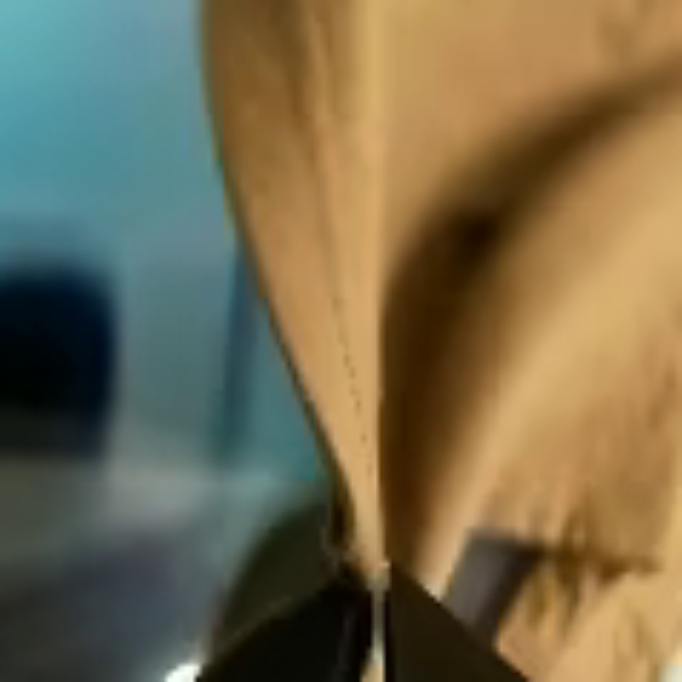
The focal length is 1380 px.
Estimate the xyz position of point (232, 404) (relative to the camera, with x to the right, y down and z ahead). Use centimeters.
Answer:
(-2.5, 1.5, 31.9)

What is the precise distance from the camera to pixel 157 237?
0.285 meters

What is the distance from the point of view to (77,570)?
291mm

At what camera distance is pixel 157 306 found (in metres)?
0.291

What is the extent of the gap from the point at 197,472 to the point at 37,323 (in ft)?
0.215

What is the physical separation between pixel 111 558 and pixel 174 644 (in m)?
0.037

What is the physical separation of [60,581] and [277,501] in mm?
71

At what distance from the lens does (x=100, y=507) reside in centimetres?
29.2

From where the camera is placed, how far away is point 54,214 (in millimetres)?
262

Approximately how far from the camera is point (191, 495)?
31.6 centimetres

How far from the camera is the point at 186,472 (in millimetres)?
313

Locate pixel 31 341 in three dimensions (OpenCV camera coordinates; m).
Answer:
(-0.059, 0.000, 0.265)

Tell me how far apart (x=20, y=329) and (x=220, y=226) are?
5.6 centimetres

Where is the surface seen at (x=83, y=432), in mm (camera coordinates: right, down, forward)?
(-53, 19, 282)

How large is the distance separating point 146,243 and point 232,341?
4.0 cm

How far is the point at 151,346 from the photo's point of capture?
0.293 m

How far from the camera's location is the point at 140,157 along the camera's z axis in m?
0.276

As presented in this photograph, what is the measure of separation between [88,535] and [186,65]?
0.328 feet
